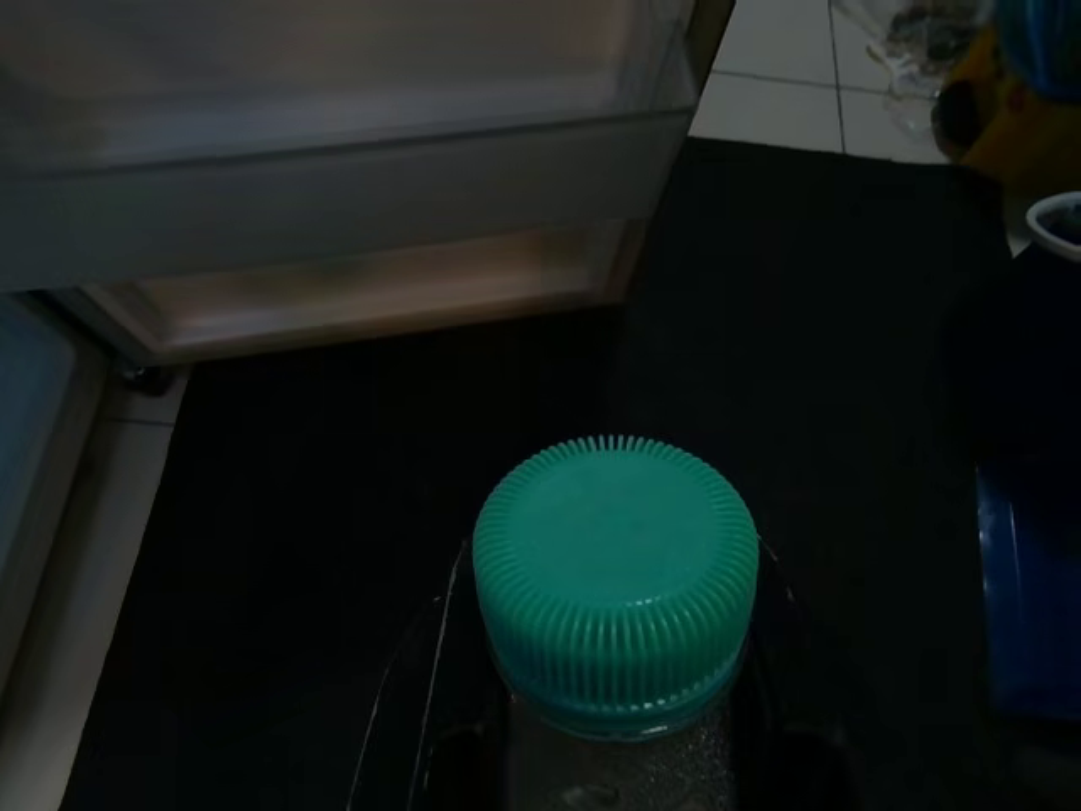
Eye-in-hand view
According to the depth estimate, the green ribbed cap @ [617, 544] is three inches from the camera.
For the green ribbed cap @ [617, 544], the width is one inch.
